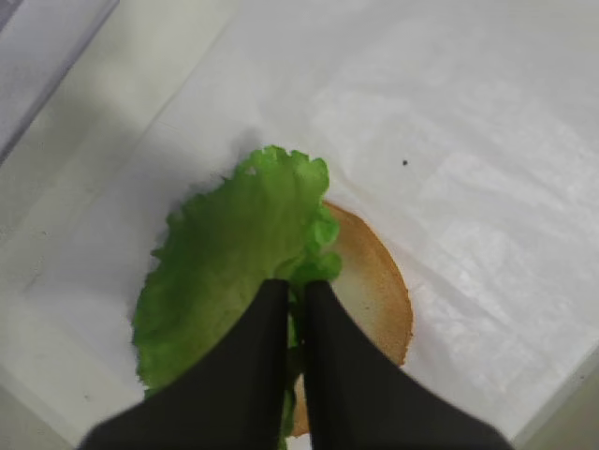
Check: point [400, 67] nearer than 9 cm to camera? Write 1 for yes and 0 for no.
=> 0
Check: the lettuce at pixel [226, 253] nearer than 40 cm to camera? Write 1 for yes and 0 for no.
=> 1
Check: point [159, 171] nearer than 10 cm to camera? Write 1 for yes and 0 for no.
=> 0
